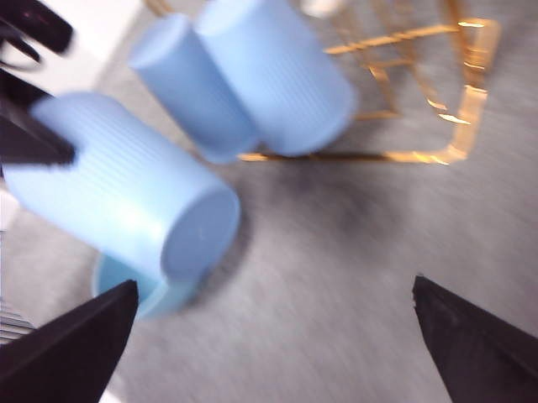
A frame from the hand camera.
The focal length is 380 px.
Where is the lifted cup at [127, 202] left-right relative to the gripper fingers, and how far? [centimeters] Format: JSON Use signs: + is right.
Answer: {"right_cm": -7.5}
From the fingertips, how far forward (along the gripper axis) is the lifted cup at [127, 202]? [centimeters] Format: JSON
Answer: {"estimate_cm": 7.3}
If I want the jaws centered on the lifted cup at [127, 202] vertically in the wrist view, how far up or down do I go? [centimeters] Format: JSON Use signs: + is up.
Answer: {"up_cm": 0.2}
